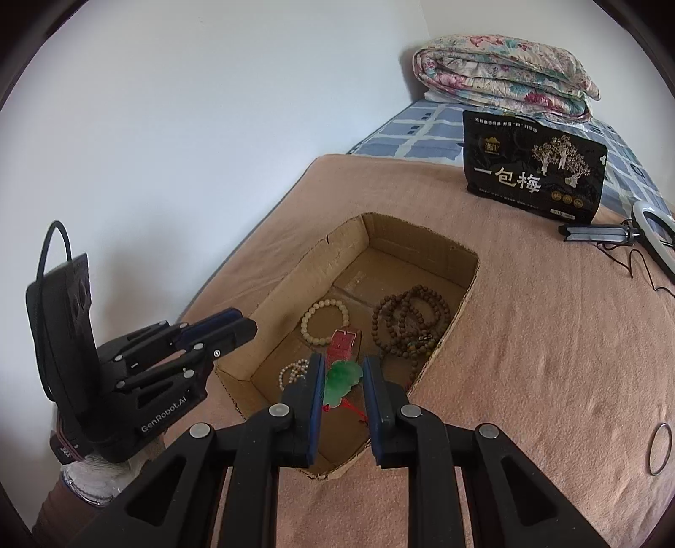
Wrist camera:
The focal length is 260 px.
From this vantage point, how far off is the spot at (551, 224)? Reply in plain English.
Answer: Somewhere near 29.9 cm.
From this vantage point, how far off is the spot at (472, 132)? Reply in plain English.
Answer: Somewhere near 30.1 cm.
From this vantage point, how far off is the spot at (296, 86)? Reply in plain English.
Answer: Somewhere near 42.8 cm.
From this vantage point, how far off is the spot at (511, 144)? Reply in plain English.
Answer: Somewhere near 27.2 cm.
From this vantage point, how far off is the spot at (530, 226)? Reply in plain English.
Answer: Somewhere near 31.1 cm.
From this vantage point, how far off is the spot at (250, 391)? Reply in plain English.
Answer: Somewhere near 26.3 cm.
